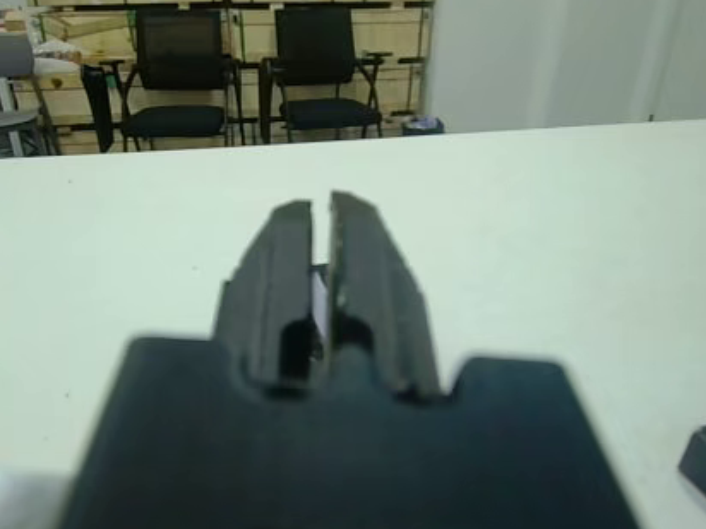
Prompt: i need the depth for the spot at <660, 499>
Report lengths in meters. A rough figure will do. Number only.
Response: 0.2

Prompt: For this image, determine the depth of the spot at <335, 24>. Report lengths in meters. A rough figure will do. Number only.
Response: 2.4

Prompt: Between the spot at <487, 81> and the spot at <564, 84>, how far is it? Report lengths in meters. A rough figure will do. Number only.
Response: 0.4

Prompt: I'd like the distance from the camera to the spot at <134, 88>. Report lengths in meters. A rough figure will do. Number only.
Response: 2.4

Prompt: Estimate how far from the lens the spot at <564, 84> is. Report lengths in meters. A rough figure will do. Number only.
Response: 2.6

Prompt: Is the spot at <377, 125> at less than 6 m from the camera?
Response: yes

